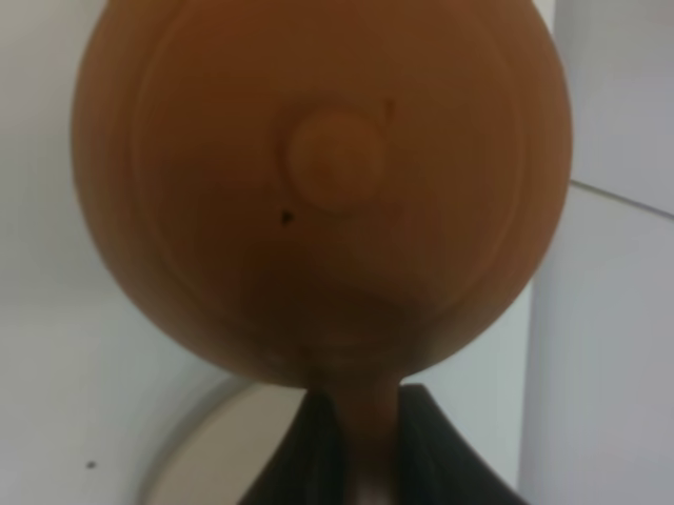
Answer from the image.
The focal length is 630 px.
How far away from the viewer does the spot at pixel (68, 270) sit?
7 inches
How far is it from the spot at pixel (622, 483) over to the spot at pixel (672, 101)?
11 inches
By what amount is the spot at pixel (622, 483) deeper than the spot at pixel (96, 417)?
11 inches
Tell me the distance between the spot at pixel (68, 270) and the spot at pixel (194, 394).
3 inches
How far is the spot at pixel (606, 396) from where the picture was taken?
18 inches
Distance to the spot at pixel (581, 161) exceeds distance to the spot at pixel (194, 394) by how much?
7 inches
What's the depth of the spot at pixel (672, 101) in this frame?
14 inches
